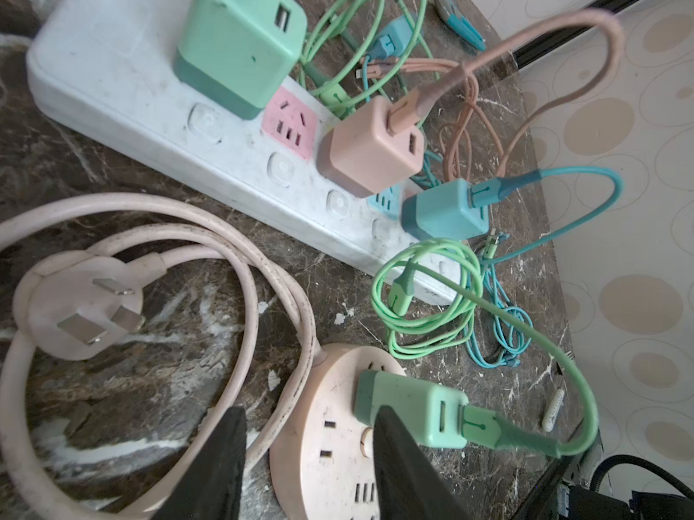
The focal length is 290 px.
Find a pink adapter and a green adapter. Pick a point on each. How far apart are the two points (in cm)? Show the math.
Pink adapter: pixel (369, 158), depth ≈ 15.3 cm
Green adapter: pixel (240, 43), depth ≈ 11.0 cm
Gap in the image plane ≈ 6.3 cm
Depth gap = 15.3 - 11.0 = 4.3 cm
Total distance = √(gap in the image plane² + depth gap²) = √(6.3² + 4.3²) = 7.6 cm
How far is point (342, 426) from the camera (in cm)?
15.8
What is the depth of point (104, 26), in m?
0.12
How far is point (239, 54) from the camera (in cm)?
11.4
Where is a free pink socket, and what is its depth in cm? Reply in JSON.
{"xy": [290, 120], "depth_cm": 16.8}
